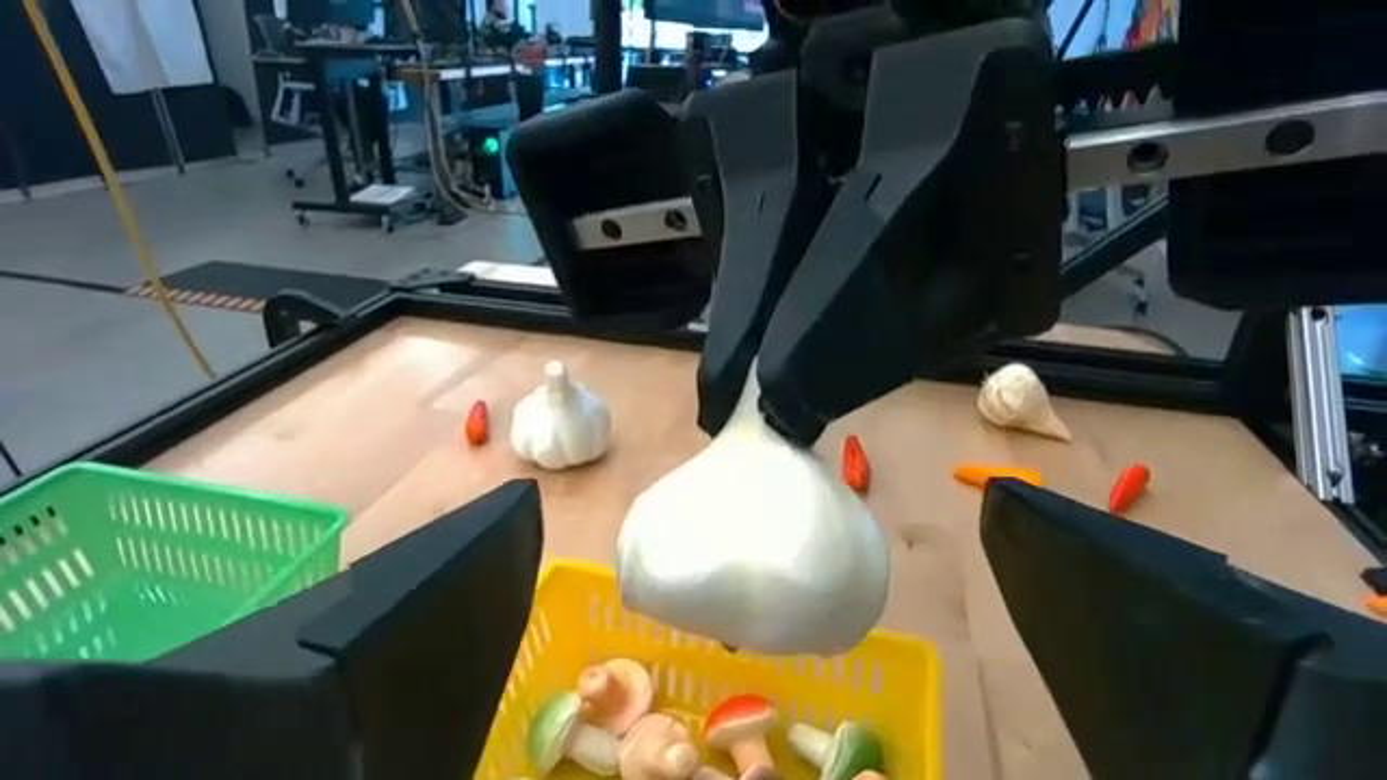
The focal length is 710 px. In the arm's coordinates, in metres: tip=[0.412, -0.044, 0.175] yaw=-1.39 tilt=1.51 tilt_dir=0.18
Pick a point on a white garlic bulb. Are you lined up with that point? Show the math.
White garlic bulb: at (755, 540)
Going straight down, the gripper lands at: (764, 519)
Offset right in the image ~ -0.003 m
Offset up in the image ~ -0.018 m
Image right, in the arm's axes = (cos(yaw), sin(yaw)) = (cos(-1.39), sin(-1.39)) = (0.180, -0.984)
Image up, in the arm's axes = (-sin(yaw), cos(yaw)) = (0.984, 0.180)
Move = offset right * image right + offset up * image up = -0.003 * (0.180, -0.984) + (-0.018) * (0.984, 0.180) = (-0.018, 0.000) m
New position = tip + move = (0.412, -0.044) + (-0.018, 0.000) = (0.394, -0.044) m
Length of the move = sqrt((-0.018)**2 + 0.000**2) = 0.018 m
Lined up (within 0.02 m)? 0.018 < 0.02, so yes
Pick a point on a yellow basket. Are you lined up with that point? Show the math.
Yellow basket: at (922, 664)
Going straight down, the gripper lands at: (764, 519)
Offset right in the image ~ 0.073 m
Offset up in the image ~ 0.093 m (as if seen from straight overhead; perspective puts the point's pixel below the landing spot)
Image right, in the arm's axes = (cos(yaw), sin(yaw)) = (cos(-1.39), sin(-1.39)) = (0.180, -0.984)
Image up, in the arm's axes = (-sin(yaw), cos(yaw)) = (0.984, 0.180)
Move = offset right * image right + offset up * image up = 0.073 * (0.180, -0.984) + 0.093 * (0.984, 0.180) = (0.105, -0.055) m
New position = tip + move = (0.412, -0.044) + (0.105, -0.055) = (0.517, -0.099) m
Length of the move = sqrt(0.105**2 + (-0.055)**2) = 0.119 m
Lined up (within 0.02 m)? 0.119 >= 0.02, so no
